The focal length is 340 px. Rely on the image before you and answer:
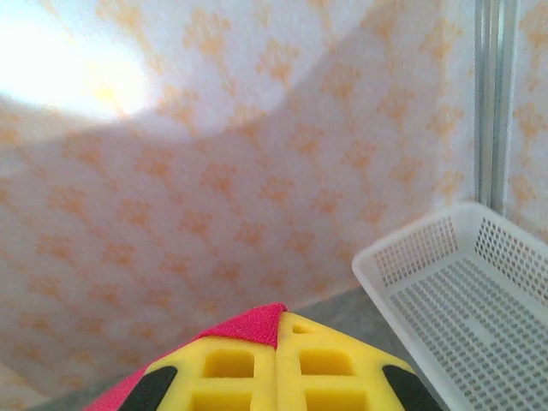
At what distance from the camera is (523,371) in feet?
1.557

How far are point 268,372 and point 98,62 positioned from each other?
43.9cm

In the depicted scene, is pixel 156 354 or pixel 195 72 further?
pixel 156 354

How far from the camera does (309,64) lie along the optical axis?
43.8 cm

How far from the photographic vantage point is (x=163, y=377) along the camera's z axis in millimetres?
60

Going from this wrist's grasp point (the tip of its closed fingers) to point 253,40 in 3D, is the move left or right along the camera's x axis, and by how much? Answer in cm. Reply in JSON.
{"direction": "left", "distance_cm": 3.0}

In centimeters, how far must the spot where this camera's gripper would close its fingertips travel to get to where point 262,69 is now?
39.7

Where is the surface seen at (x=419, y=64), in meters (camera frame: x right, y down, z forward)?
(0.199, -0.193, 0.463)

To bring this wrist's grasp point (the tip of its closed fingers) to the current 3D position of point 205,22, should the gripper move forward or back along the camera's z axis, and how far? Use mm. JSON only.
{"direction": "forward", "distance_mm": 297}

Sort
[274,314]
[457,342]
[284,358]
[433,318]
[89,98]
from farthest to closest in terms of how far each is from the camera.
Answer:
[433,318]
[457,342]
[89,98]
[274,314]
[284,358]

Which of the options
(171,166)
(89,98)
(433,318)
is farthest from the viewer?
(433,318)

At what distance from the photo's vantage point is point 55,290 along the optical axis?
57.2 centimetres

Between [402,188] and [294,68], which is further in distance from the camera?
[402,188]

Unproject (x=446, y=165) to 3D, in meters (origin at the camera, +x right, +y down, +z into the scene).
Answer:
(0.290, -0.064, 0.571)

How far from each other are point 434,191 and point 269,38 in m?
0.392

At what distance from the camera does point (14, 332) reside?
23.97 inches

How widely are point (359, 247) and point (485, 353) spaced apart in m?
0.256

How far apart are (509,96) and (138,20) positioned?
500 millimetres

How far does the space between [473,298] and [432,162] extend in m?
0.248

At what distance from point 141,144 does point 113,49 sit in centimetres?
12.2

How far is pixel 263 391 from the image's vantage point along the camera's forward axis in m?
0.056

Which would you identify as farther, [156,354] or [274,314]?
[156,354]

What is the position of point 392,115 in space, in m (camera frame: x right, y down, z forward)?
(0.173, -0.131, 0.501)

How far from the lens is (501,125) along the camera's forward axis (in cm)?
50.0

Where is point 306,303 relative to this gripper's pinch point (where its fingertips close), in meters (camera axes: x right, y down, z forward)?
(0.059, 0.174, 0.599)

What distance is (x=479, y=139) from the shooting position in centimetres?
53.8

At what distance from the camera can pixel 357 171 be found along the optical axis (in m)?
0.545
